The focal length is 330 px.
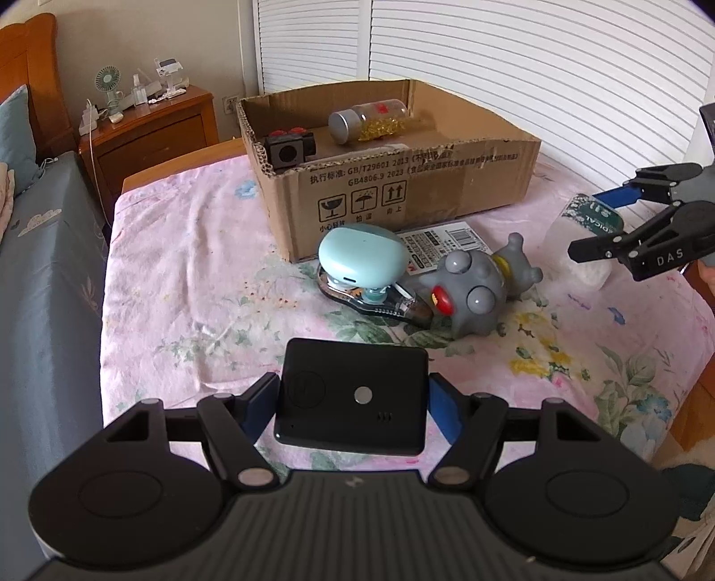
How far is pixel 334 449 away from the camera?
0.406 feet

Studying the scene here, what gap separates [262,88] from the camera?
4.108 ft

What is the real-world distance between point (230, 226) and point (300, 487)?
0.878ft

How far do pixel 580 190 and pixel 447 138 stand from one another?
0.19 metres

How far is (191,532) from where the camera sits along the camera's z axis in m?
0.04

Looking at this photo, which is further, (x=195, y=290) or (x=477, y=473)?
(x=195, y=290)

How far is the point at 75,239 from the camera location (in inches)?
20.71

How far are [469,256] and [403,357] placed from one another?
0.10 meters

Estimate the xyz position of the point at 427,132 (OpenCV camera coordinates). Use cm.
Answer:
(9.7, -22.4, 39.7)

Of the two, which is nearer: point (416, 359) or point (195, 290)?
point (416, 359)

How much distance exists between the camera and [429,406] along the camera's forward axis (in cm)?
12.9

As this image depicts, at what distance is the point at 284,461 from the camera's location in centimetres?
15.7

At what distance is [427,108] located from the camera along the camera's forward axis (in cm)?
40.0

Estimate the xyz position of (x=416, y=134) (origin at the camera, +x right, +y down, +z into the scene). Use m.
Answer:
(0.080, -0.213, 0.387)

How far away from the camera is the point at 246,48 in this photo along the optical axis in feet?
3.63

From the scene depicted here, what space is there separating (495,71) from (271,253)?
57.1 cm

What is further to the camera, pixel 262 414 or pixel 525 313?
pixel 525 313

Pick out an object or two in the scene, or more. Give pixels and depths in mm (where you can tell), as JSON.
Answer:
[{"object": "clear tape dispenser", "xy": [380, 306]}, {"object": "nightstand", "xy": [152, 130], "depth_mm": 812}, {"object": "pink floral cloth", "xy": [188, 286], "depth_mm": 236}, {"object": "open cardboard box", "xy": [425, 188], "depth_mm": 244}, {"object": "mint earbud case", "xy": [362, 257], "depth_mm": 208}, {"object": "grey toy", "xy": [478, 286], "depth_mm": 191}]
